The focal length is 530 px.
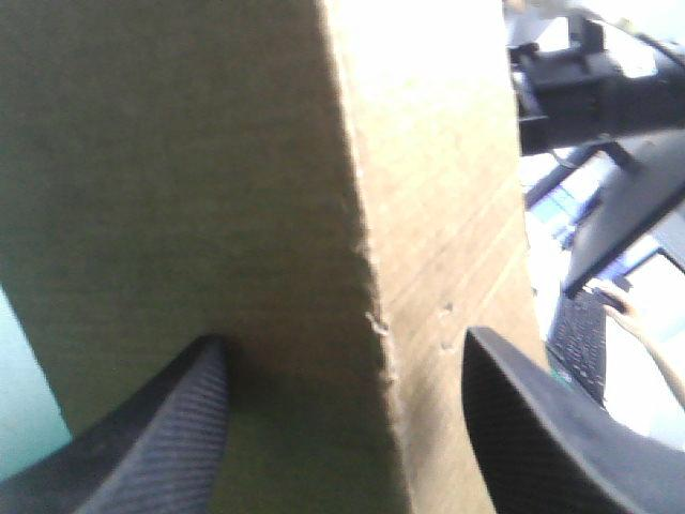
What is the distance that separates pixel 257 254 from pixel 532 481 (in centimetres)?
6.3

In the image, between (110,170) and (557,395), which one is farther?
(110,170)

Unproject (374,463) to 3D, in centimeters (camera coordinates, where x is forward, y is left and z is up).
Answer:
(11.2, -0.8, -4.9)

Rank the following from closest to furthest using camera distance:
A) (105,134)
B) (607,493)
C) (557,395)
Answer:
1. (607,493)
2. (557,395)
3. (105,134)

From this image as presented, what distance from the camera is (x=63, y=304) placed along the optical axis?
0.451ft

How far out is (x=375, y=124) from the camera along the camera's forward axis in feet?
0.343

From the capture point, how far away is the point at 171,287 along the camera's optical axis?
0.395ft

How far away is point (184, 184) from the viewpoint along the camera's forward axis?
11.0 cm

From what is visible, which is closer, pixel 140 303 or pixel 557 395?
pixel 557 395

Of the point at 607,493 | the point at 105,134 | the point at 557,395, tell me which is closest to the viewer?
the point at 607,493

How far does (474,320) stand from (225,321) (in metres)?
0.076

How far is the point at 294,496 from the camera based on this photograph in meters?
0.126

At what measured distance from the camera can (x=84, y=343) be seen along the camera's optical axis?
0.139 meters

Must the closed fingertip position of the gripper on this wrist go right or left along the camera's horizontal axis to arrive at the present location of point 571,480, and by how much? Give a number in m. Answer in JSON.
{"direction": "right", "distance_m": 0.028}

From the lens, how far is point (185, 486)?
0.091 m

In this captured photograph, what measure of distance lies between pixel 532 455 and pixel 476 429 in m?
0.028

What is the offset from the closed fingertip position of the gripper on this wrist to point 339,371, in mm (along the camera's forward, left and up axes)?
(-11, 1, 3)

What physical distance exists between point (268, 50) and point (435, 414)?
0.293 feet

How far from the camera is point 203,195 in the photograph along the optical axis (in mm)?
109

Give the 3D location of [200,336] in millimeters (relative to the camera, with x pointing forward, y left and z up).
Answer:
(117, 30, -23)

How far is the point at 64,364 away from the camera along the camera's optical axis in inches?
5.72

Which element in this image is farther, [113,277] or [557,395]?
[113,277]

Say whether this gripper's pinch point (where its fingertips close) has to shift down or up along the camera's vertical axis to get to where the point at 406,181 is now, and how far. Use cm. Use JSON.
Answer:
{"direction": "up", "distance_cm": 4.2}

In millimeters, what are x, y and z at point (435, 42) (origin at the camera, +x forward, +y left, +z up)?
(139, -25, 49)

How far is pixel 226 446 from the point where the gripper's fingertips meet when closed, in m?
0.037

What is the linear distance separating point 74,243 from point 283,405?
0.208ft

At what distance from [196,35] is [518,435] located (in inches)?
3.56
